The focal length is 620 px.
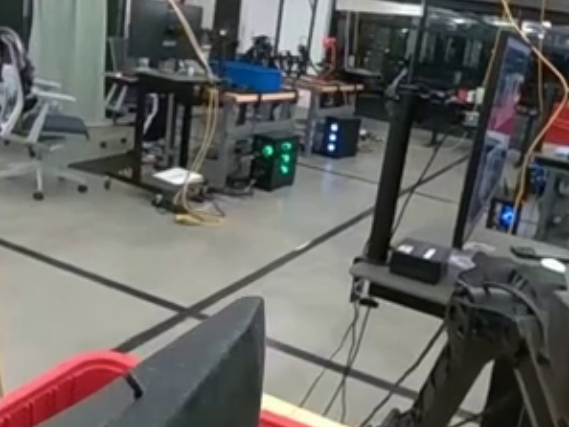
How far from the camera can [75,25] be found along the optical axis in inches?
208.03

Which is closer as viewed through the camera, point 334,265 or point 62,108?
point 334,265

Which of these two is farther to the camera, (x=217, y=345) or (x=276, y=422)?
(x=276, y=422)

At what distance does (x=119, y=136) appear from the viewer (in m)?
5.374

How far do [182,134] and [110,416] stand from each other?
4.685 meters

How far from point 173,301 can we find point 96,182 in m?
1.836

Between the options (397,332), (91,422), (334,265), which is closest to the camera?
(91,422)

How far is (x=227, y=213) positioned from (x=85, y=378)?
3.645 meters

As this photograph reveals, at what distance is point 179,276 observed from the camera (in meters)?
3.376

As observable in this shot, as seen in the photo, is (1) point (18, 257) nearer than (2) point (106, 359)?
No

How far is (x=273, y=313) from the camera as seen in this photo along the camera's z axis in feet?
10.233

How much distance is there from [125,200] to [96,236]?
0.688m

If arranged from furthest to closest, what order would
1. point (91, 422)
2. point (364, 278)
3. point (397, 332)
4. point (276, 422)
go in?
point (397, 332), point (364, 278), point (276, 422), point (91, 422)

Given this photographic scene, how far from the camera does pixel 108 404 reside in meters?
0.068

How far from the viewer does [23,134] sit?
13.698 ft

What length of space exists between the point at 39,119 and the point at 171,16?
112.4cm

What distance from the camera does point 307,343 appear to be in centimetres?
287.2

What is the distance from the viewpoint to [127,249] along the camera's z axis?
361.1 centimetres

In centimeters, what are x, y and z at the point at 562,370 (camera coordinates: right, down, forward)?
(4.5, 2.5, 9.6)

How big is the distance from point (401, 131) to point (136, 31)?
338.5cm

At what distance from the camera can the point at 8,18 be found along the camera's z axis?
497.4cm

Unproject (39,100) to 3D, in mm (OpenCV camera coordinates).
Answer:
(-1582, -739, 4197)

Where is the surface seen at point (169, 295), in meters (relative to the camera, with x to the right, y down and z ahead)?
(-0.563, 0.410, 3.174)
